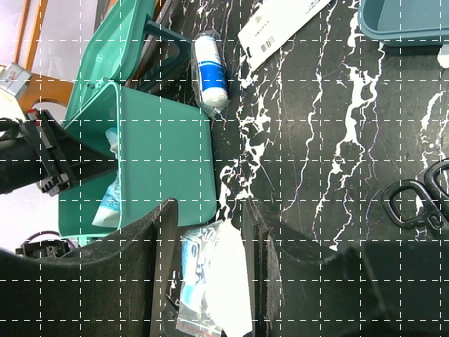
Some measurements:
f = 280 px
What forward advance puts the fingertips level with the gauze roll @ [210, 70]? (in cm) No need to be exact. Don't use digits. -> Twenty-one centimetres.
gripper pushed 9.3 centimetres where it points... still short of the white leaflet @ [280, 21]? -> Yep.
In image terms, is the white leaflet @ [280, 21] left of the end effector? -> Nope.
